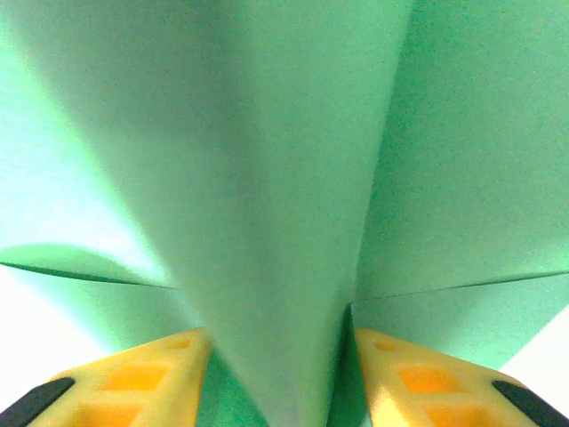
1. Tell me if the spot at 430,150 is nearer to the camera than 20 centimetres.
yes
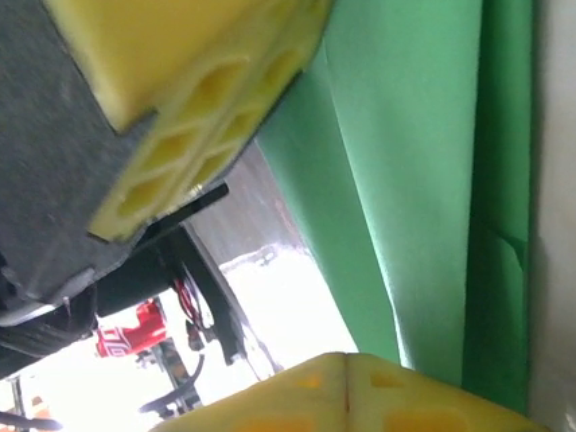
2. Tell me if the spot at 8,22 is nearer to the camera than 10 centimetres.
yes
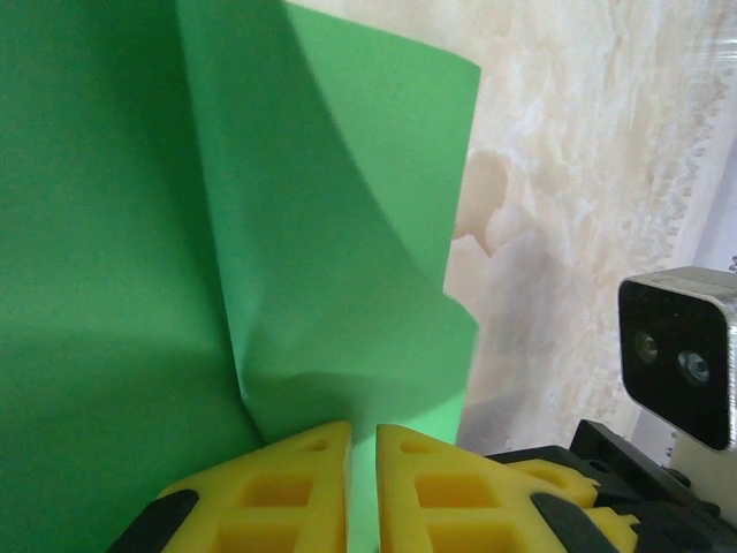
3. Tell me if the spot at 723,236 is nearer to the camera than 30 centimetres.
no
